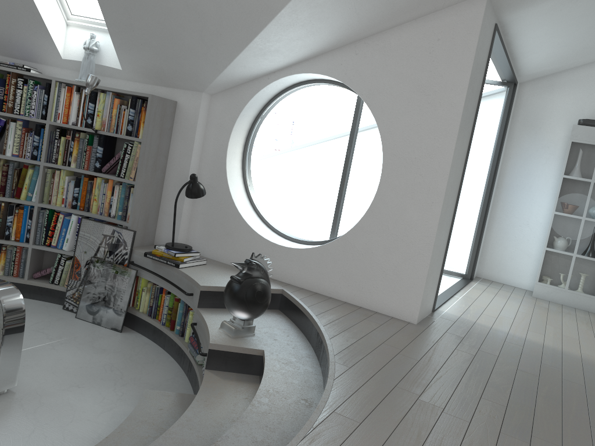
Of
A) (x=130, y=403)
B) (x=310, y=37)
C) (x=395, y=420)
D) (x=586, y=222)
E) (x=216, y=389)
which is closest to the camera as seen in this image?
(x=395, y=420)

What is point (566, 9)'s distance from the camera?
4212mm

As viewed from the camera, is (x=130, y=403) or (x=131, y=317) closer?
(x=130, y=403)

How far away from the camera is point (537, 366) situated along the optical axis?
343cm

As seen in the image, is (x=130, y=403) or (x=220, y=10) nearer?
(x=130, y=403)

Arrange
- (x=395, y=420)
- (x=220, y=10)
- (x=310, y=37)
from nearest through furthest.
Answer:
(x=395, y=420)
(x=220, y=10)
(x=310, y=37)

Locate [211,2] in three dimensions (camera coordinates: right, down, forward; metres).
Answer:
(-0.60, -1.42, 3.56)

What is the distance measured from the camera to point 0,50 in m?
4.73

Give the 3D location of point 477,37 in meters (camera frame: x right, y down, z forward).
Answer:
(1.28, -1.21, 3.67)

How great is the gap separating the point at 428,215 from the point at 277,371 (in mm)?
1638

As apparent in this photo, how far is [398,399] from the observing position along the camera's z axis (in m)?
2.51

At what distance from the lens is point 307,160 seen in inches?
975

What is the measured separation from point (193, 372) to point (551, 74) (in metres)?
5.30

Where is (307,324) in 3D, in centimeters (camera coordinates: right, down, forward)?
(7, 83, 365)

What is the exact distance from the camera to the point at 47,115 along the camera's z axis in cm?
463

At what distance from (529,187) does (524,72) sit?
137 centimetres

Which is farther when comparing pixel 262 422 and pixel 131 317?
pixel 131 317

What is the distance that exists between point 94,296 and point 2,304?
1506mm

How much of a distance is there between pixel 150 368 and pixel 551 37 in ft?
15.0

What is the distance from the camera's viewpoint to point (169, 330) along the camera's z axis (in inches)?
166

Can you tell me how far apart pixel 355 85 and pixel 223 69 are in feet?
3.53

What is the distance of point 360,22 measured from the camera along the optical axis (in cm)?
376

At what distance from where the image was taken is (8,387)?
3.16m
